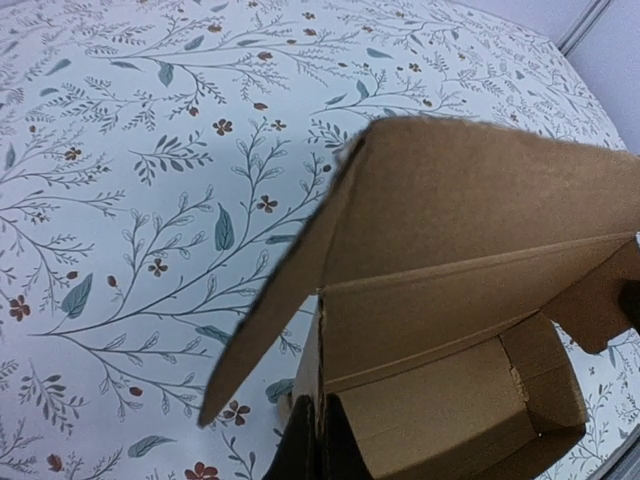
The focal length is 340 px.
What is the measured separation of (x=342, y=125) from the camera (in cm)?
28.6

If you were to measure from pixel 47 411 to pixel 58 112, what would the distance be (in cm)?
24.5

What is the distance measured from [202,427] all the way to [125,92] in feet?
0.903

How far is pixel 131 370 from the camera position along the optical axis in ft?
0.571

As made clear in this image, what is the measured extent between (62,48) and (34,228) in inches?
8.91

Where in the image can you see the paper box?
(469,249)

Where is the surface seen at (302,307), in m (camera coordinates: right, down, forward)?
(-0.009, 0.047, 0.216)

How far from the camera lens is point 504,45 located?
46.0 cm

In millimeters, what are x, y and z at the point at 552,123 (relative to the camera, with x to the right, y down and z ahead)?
(337, -160, 390)

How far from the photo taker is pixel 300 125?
27.6cm

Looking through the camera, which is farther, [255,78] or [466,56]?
[466,56]

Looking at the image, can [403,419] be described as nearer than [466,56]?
Yes

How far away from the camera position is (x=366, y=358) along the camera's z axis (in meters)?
0.149

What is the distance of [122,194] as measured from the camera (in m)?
0.218

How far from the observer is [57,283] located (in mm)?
182

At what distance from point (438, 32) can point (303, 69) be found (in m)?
0.251

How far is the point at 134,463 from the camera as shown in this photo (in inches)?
5.93

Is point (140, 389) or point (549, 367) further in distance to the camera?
point (549, 367)
